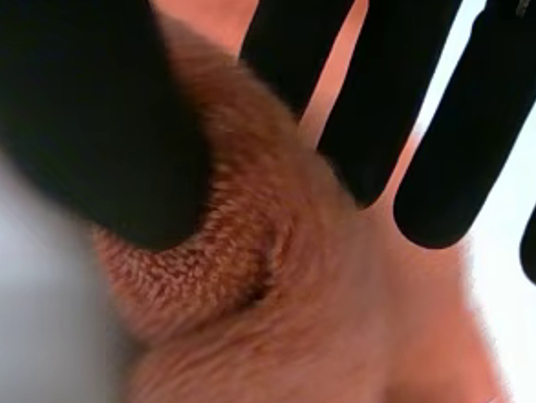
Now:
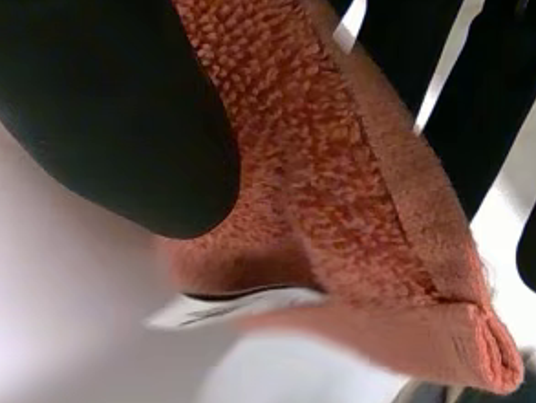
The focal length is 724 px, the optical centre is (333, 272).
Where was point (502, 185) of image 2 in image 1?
out of view
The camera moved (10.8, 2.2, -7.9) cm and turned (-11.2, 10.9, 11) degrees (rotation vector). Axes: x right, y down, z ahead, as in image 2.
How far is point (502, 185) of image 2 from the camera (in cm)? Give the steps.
In image 1: out of view, so can't triangulate
Depth by eye: about 69.2 cm
